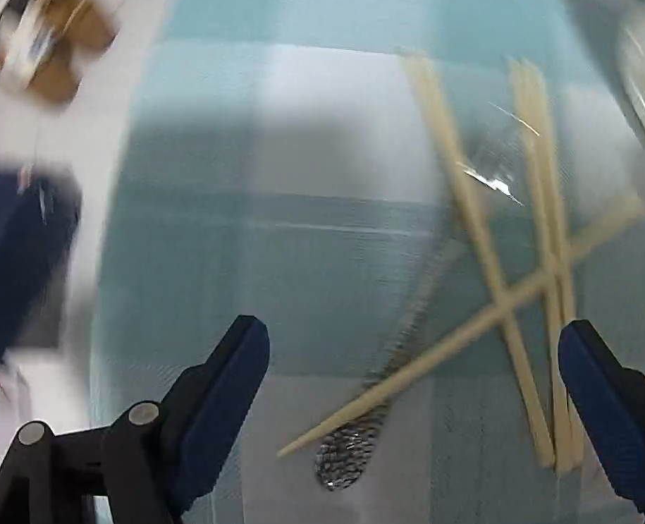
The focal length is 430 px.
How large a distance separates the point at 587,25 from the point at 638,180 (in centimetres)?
9.9

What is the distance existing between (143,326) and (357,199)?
101 mm

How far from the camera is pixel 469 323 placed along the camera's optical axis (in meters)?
0.166

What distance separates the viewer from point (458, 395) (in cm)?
16.1

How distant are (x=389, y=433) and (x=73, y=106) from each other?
0.727m

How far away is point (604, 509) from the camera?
5.97 inches

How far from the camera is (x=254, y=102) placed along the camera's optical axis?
178 millimetres

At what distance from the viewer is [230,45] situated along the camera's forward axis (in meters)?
0.182

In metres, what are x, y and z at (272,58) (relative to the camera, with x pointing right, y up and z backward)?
(-0.026, 0.091, -0.182)

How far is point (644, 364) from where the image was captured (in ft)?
0.535

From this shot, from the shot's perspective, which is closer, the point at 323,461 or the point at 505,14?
the point at 323,461

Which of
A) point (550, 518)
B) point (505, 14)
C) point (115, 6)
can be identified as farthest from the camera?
point (115, 6)

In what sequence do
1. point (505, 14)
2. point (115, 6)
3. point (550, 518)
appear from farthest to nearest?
point (115, 6), point (505, 14), point (550, 518)

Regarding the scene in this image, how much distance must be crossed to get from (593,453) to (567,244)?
0.100 meters

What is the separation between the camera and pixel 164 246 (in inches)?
6.61

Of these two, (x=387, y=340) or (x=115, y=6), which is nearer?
(x=387, y=340)

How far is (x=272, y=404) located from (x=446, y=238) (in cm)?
9.5

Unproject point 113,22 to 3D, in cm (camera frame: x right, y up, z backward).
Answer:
(-41.3, 41.8, -65.1)

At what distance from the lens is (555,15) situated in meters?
0.190

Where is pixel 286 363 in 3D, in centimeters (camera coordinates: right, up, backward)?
(-1.4, -3.8, -16.2)

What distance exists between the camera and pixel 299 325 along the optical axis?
6.47 inches

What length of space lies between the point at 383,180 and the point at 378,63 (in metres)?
0.057

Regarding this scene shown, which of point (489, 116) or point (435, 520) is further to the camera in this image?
point (489, 116)
